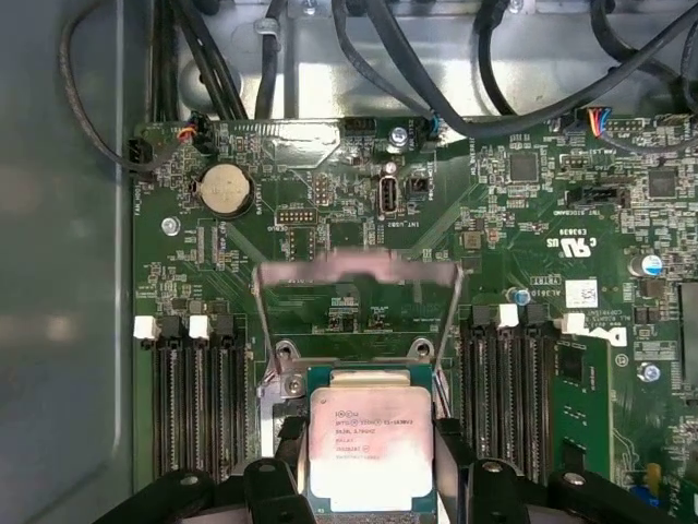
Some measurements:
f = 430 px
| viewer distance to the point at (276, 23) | 193mm. |
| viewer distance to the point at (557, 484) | 105mm. |
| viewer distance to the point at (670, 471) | 174mm. |
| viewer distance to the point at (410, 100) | 140mm. |
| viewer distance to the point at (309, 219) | 178mm. |
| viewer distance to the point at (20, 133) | 120mm. |
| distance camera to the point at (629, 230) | 178mm. |
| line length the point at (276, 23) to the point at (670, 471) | 253mm. |
